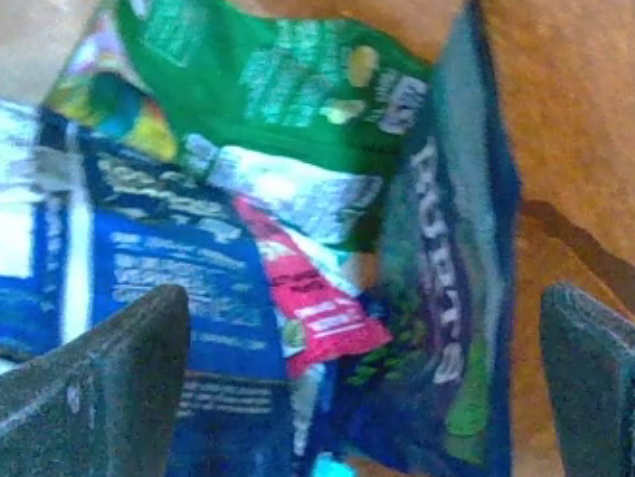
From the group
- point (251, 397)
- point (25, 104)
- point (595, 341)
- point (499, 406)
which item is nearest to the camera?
point (595, 341)

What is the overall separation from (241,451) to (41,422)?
157 millimetres

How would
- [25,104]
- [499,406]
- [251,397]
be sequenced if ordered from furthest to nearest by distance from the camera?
[25,104] → [251,397] → [499,406]

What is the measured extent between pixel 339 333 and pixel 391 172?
7.5 cm

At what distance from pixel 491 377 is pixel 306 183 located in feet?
0.47

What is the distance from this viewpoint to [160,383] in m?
0.13

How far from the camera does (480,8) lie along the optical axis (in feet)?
0.64

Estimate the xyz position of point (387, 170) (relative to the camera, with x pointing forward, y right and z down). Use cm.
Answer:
(32.2, 3.0, -2.9)

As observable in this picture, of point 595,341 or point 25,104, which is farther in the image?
point 25,104

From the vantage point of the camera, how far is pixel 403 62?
0.930 feet

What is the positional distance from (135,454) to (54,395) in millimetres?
29

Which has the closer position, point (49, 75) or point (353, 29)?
point (353, 29)

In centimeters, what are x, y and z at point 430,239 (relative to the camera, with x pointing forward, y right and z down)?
(26.1, 3.9, 0.0)

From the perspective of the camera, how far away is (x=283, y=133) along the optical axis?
29.7 cm

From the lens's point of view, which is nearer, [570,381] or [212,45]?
[570,381]

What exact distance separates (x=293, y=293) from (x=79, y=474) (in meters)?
0.19

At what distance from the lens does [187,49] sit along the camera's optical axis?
0.28 m

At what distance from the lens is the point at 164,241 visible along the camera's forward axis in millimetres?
266

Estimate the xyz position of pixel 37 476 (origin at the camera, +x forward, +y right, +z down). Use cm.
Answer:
(8.5, -3.0, 2.6)

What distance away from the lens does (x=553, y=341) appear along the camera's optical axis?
0.14m

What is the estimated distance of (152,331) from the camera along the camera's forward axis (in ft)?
0.41

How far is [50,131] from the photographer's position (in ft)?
1.02

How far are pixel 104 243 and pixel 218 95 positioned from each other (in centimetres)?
7.2
